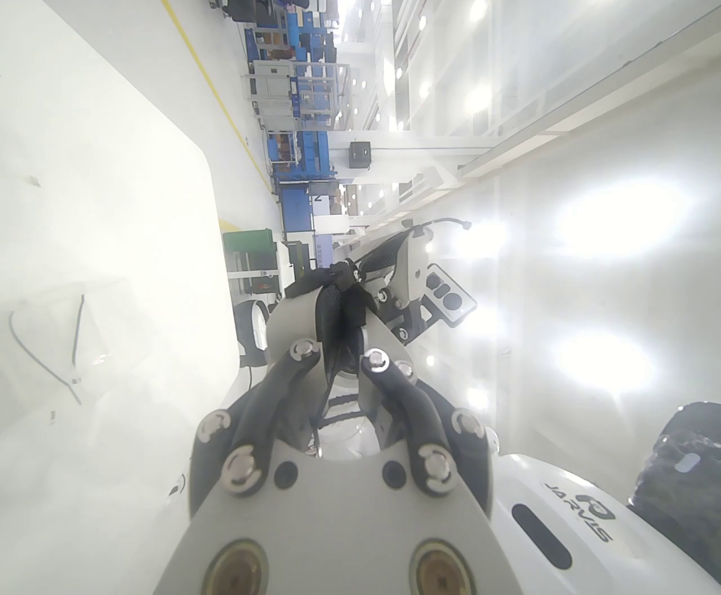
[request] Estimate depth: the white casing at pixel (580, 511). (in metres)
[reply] 0.30 m
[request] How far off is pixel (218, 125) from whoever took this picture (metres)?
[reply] 2.79 m
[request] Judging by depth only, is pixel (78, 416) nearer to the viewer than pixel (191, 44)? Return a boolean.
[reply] True
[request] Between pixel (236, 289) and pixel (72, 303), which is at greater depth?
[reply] Pixel (236, 289)
